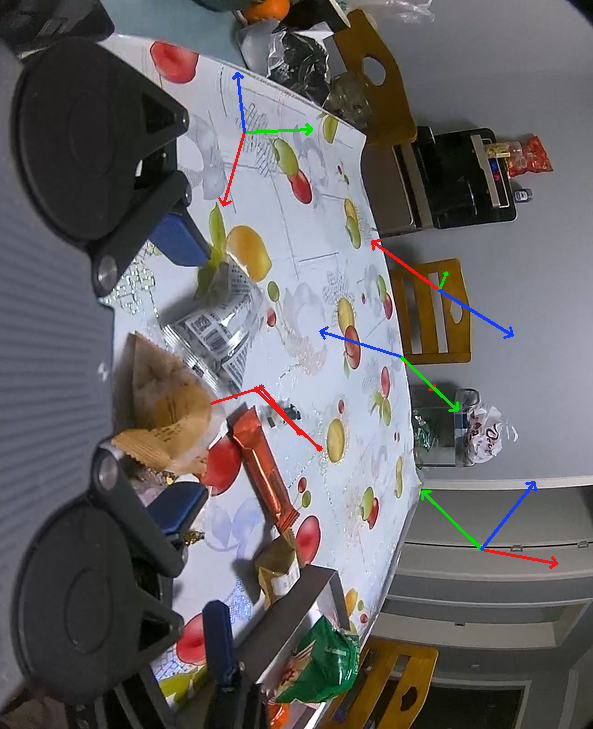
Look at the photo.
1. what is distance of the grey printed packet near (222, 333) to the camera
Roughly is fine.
Its depth is about 8 inches.
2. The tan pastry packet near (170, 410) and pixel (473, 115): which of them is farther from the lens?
Pixel (473, 115) lies farther out.
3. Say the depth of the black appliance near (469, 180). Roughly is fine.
About 41 inches.
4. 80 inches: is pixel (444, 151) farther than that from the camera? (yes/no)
no
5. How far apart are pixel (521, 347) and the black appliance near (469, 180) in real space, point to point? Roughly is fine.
About 30 inches, straight-line.
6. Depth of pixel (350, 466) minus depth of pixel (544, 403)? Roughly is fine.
About -32 inches.
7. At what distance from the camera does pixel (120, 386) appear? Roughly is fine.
7 inches from the camera.
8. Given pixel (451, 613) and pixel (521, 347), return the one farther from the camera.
Pixel (451, 613) is more distant.
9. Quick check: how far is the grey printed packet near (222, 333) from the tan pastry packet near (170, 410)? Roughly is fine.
Somewhere around 3 inches.
